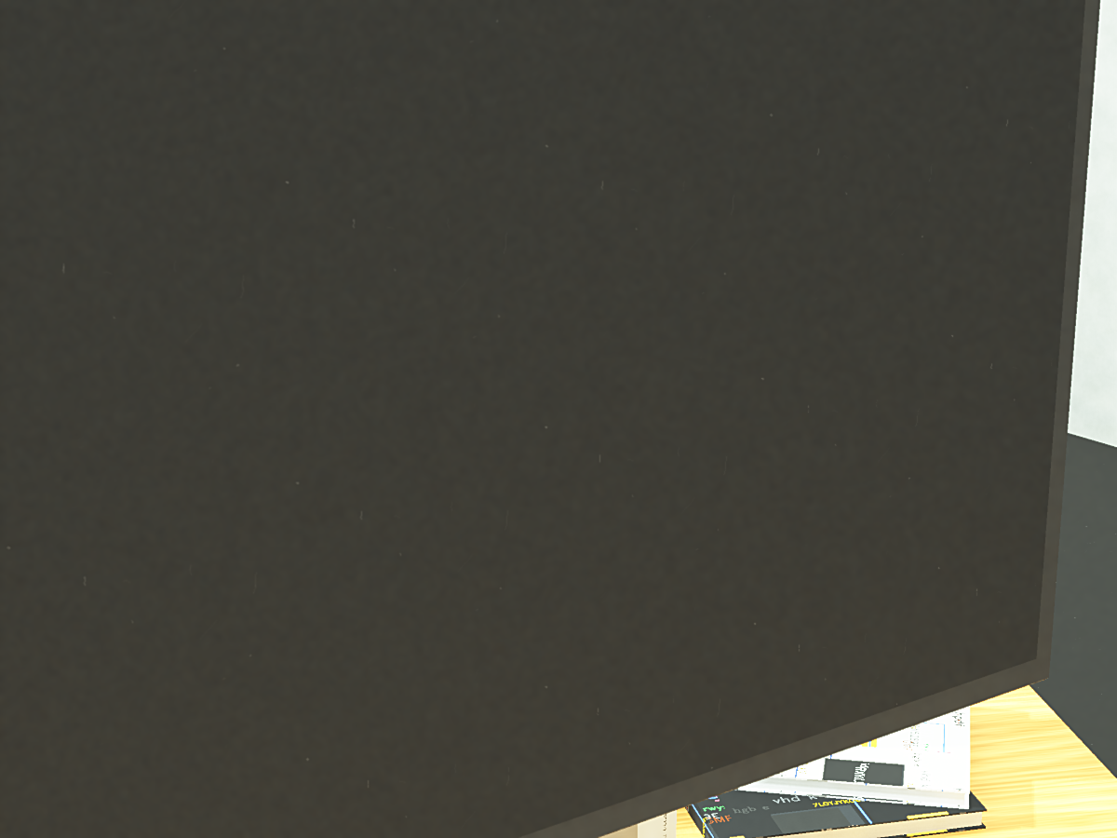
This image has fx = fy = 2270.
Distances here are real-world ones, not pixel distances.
The vector from the point at 658,830 to the point at 1058,144 has a length of 34.6 cm.
Seen from the camera, the point at 158,396 lies at a depth of 65.3 cm.
Relative to the camera, the point at 583,64 sits at a depth of 71.2 cm.
The depth of the point at 100,754 is 67.2 cm.
How much farther the point at 658,830 is than the point at 1058,144 from the camera: 13.8 cm.
Taking depth into account, the point at 273,477 and the point at 158,396 are 4.8 cm apart.
